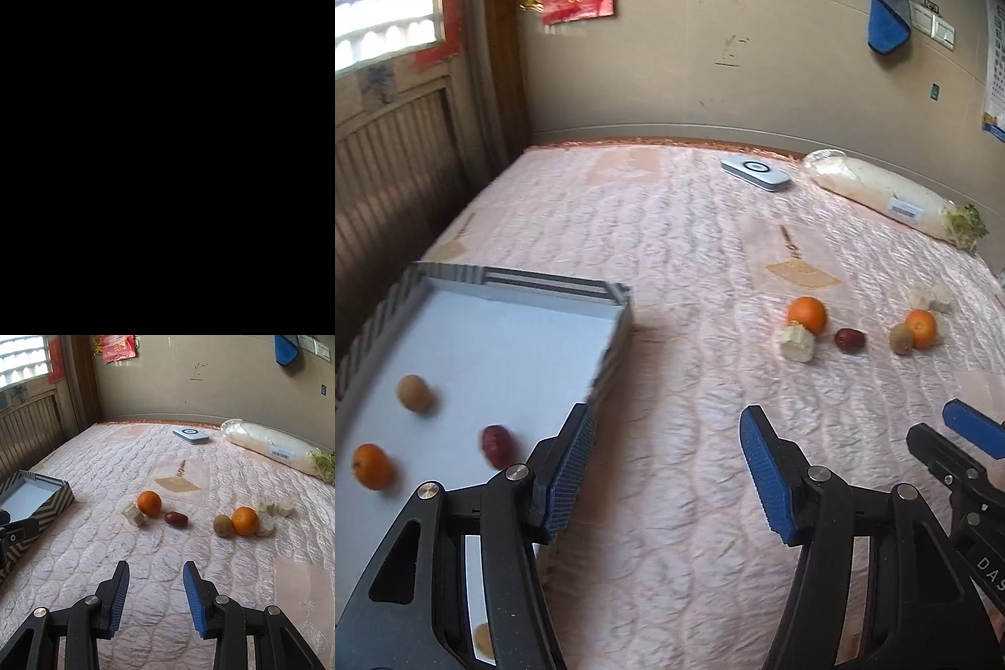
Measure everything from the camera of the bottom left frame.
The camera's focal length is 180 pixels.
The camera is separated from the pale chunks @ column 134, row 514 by 0.204 m.
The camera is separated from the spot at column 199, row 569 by 0.171 m.
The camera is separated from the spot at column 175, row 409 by 0.693 m.
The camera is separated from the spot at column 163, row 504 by 0.249 m.
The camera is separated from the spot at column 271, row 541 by 0.192 m.
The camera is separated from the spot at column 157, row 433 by 0.470 m.
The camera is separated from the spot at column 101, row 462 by 0.359 m.
